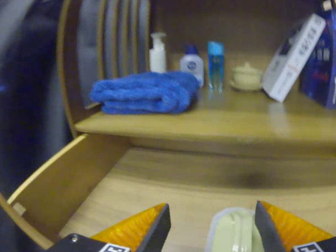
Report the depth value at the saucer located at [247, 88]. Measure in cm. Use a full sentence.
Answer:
The scene depth at the saucer located at [247, 88] is 40.0 cm.
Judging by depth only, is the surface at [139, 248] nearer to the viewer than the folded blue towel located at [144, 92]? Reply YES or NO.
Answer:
YES
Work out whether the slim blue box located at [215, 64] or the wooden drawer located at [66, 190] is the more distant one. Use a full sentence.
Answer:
As for the slim blue box located at [215, 64] and the wooden drawer located at [66, 190], the farther away is the slim blue box.
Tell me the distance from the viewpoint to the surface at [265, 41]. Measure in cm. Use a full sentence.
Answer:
From the look of it, the surface at [265, 41] is 42.1 cm from the camera.
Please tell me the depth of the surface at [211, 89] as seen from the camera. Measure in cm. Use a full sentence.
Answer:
The z-distance from the camera to the surface at [211, 89] is 45.1 cm.
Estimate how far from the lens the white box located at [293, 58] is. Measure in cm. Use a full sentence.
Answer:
Along the camera's viewing axis, the white box located at [293, 58] is 28.4 cm out.
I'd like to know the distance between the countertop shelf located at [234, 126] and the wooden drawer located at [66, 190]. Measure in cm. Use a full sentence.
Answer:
The countertop shelf located at [234, 126] and the wooden drawer located at [66, 190] are 26.6 cm apart.
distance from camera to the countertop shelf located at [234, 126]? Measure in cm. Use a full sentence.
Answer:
Looking through the camera, the countertop shelf located at [234, 126] is about 22.9 cm away.
